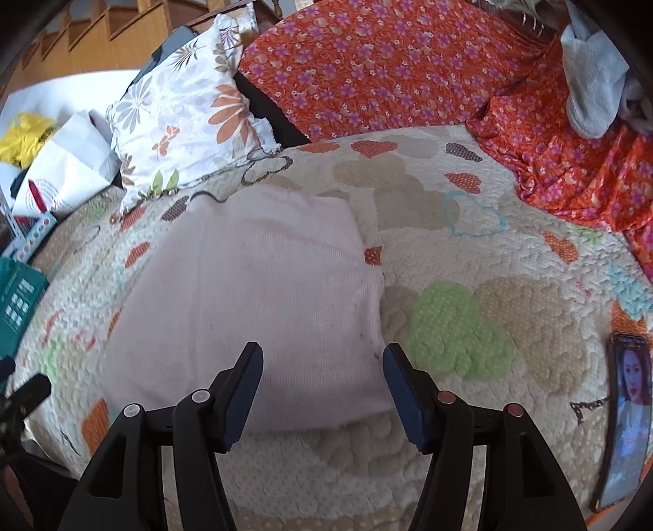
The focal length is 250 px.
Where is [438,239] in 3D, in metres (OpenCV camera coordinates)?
(0.122, -0.045, 0.243)

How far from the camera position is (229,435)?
2.44 inches

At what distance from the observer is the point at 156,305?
0.169 m

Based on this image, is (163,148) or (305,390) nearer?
(305,390)

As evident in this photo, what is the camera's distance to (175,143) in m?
0.415

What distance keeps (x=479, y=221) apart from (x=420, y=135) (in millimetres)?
287

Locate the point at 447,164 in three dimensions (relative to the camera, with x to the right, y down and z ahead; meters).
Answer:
(0.202, -0.190, 0.338)

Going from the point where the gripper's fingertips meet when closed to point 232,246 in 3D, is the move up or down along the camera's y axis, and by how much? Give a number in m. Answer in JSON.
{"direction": "up", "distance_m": 0.065}

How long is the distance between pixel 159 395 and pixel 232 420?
0.101 metres

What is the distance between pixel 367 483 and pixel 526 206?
1.216 ft

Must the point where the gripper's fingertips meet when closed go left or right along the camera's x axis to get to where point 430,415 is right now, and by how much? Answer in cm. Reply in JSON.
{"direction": "right", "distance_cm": 3.2}

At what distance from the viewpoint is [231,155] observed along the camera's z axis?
456 millimetres

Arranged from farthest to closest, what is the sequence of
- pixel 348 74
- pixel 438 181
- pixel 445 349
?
pixel 348 74
pixel 438 181
pixel 445 349

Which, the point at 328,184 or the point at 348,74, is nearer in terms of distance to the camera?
the point at 328,184

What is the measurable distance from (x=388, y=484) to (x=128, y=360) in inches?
7.70

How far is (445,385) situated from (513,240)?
19.4 centimetres

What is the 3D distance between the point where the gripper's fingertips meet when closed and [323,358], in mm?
4

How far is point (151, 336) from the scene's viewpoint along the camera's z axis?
153mm

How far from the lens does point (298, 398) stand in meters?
0.120

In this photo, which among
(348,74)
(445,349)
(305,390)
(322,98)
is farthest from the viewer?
(322,98)

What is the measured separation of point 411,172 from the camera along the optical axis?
332 millimetres

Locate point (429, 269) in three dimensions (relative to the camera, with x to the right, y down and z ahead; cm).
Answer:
(9.8, -1.1, 21.6)

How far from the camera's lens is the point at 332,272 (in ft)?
0.555

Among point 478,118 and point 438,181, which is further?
point 478,118

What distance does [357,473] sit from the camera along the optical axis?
115 millimetres

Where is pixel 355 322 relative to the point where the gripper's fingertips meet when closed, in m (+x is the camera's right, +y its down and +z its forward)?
(0.018, -0.013, 0.012)
